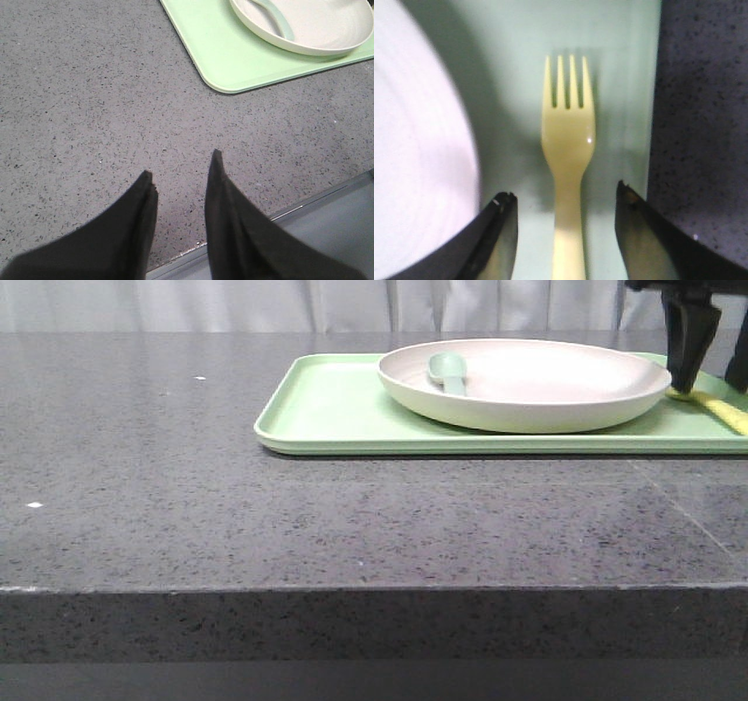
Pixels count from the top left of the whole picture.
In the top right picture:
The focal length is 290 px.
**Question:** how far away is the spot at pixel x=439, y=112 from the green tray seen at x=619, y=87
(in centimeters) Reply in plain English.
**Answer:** The green tray seen at x=619, y=87 and the spot at pixel x=439, y=112 sit about 8.4 cm from each other.

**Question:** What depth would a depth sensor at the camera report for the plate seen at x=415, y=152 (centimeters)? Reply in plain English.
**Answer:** The plate seen at x=415, y=152 lies at roughly 14.6 cm from the camera.

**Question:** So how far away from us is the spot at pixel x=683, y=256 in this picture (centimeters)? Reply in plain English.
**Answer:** From where the picture was taken, the spot at pixel x=683, y=256 is about 6.8 cm away.

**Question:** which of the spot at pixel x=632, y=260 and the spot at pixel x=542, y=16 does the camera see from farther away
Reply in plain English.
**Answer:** For the spot at pixel x=632, y=260 versus the spot at pixel x=542, y=16, the deeper object is the spot at pixel x=542, y=16.

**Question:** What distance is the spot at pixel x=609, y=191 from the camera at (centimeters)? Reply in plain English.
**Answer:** The spot at pixel x=609, y=191 has a depth from the camera of 14.4 cm.

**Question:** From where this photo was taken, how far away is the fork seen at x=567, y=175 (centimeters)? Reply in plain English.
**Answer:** The depth of the fork seen at x=567, y=175 is 14.0 cm.

